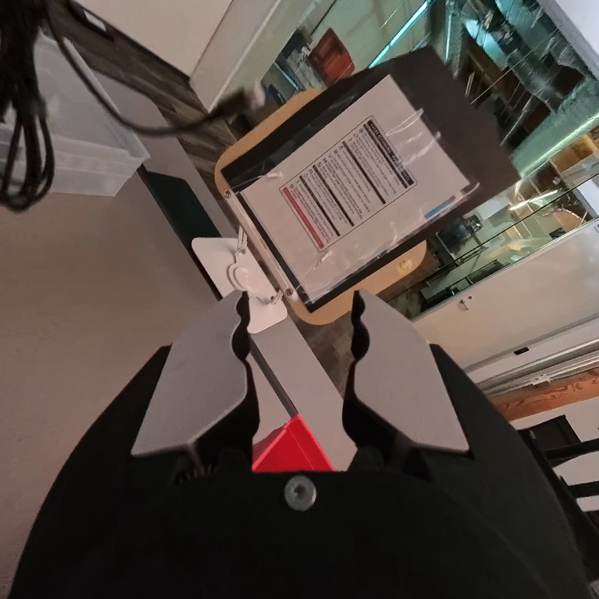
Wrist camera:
**Question:** Measured from the camera, is the sign at (347, 209) farther than the point at (598, 93)? (Y/N)
**Answer:** N.

**Question:** Camera distance of the point at (55, 461)? (in metres) Leave out the unit.
**Answer:** 0.24

**Question:** Let me know the depth of the point at (307, 346). (in metres) Leave out the unit.
**Answer:** 0.63

**Question:** distance camera the point at (291, 62)
(in metres) Leave out the unit.
**Answer:** 3.01

**Question:** Depth estimate for the point at (343, 245), please. (in metres) Leave out the unit.
**Answer:** 0.43

**Question:** Could you estimate how far the point at (539, 309) is from the camera? (in metres) Leave out the unit.
**Answer:** 3.21

**Question:** Tell me if the point at (554, 346) is nearer to the camera than 1.8 m. (Y/N)
**Answer:** N.

**Question:** The point at (554, 346) is how far from the sign at (347, 209)? (in metres) Leave out the unit.
**Answer:** 4.13

